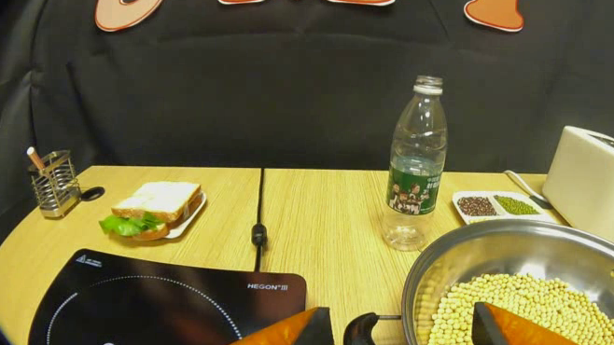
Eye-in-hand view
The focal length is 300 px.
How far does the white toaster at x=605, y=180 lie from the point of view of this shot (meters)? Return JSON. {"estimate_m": 0.244}
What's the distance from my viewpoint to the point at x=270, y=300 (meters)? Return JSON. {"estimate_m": 0.201}
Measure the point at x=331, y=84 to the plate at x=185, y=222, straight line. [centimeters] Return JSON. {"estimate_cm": 38.1}
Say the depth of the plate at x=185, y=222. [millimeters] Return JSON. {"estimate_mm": 371}
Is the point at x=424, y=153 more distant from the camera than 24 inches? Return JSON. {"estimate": false}
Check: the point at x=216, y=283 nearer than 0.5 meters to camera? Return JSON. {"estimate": true}
